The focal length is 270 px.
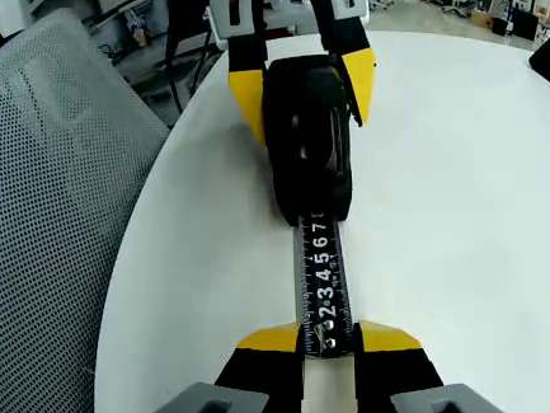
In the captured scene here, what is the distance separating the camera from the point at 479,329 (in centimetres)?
10.2

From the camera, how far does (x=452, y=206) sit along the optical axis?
152mm

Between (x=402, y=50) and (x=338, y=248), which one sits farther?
(x=402, y=50)

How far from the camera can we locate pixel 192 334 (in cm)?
13.8

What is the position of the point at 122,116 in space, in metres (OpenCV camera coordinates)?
(-0.159, -0.088, 0.233)

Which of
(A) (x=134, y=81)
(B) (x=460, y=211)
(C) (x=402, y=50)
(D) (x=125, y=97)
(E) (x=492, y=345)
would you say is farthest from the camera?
(A) (x=134, y=81)

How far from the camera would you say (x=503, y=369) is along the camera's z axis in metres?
0.08

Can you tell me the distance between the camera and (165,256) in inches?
6.91

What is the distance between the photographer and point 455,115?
0.696 ft

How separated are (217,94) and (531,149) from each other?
0.36m

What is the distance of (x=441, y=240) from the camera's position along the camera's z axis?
0.460 ft

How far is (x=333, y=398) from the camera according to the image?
0.10 metres

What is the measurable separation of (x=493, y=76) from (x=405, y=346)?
393 millimetres

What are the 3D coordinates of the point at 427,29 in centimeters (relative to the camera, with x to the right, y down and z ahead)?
(172.8, -213.9, 232.8)

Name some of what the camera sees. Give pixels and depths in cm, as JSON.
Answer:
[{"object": "blade", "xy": [323, 280], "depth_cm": 13.1}, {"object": "case", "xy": [308, 146], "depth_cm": 12.8}]

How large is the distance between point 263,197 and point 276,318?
0.282ft

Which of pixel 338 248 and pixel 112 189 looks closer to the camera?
pixel 338 248

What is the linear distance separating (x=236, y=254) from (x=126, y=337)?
9.6 centimetres
